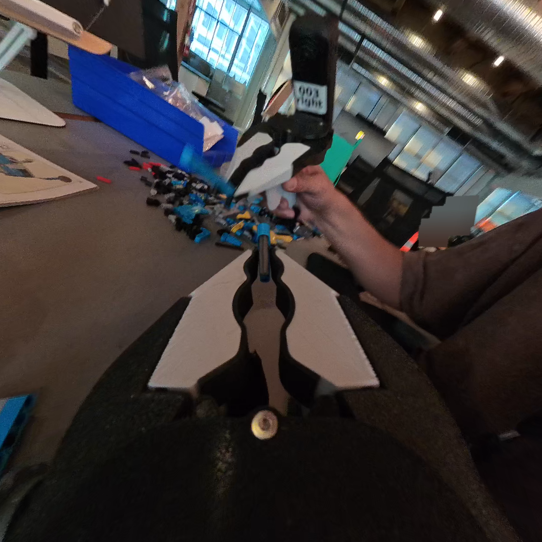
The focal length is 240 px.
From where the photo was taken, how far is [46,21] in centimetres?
28.2

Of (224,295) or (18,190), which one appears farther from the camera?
(18,190)

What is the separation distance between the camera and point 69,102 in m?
0.474

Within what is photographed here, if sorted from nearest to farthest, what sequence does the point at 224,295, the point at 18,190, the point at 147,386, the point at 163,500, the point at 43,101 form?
the point at 163,500 < the point at 147,386 < the point at 224,295 < the point at 18,190 < the point at 43,101

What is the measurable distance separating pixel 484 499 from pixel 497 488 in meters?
0.257

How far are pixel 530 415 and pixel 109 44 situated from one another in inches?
27.37

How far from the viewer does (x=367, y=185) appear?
57.87 inches

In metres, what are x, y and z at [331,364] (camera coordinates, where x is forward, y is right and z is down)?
(0.069, 0.018, 0.027)

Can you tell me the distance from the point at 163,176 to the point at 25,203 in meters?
0.223

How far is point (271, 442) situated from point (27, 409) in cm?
14.0

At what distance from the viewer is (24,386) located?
0.128 m

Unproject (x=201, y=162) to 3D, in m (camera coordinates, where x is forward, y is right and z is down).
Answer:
(0.164, -0.048, -0.076)

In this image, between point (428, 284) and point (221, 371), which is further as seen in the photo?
point (428, 284)

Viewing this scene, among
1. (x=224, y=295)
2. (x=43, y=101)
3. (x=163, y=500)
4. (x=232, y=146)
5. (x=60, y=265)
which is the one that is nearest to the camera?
(x=163, y=500)

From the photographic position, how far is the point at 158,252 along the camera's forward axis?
0.266m

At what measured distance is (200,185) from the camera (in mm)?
459

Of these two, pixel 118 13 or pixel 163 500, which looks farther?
pixel 118 13

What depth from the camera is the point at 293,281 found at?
0.104 meters

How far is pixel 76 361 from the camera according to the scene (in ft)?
0.490

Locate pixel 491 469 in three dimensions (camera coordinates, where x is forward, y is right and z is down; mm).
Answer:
(210, 195, 176)

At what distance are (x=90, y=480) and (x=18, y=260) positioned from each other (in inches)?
8.52

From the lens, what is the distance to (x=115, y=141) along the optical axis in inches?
17.38

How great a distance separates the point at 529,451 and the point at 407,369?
0.829 ft
